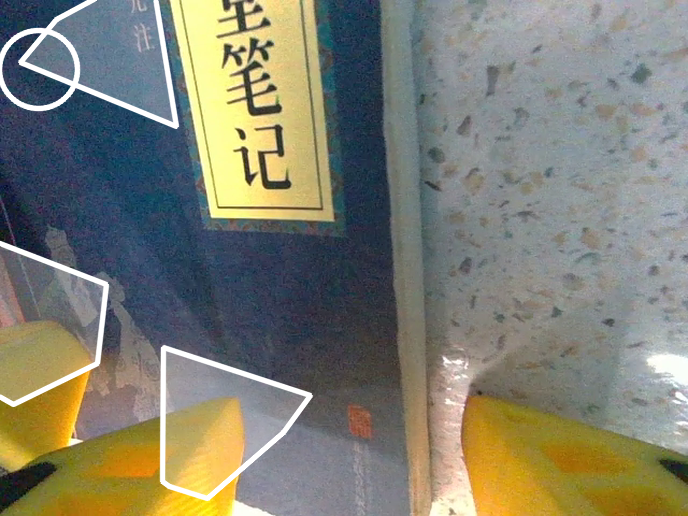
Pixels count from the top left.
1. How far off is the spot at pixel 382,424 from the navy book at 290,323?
around 3cm
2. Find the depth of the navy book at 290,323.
around 9cm
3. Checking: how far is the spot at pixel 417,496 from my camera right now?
around 9cm
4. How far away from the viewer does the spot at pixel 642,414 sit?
around 8cm
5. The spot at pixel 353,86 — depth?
around 7cm
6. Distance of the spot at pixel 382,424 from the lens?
around 9cm
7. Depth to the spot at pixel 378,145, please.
around 7cm
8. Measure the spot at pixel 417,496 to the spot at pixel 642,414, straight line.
around 5cm
